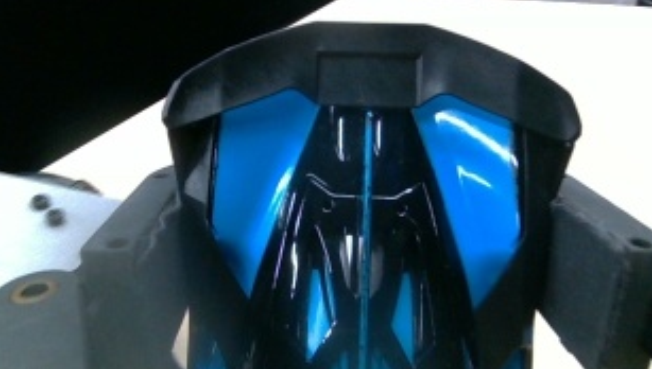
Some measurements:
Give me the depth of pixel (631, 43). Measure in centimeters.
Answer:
37.9 centimeters
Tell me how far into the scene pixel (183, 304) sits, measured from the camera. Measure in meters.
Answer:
0.079 meters
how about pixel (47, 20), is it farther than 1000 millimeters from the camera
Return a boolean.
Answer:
false
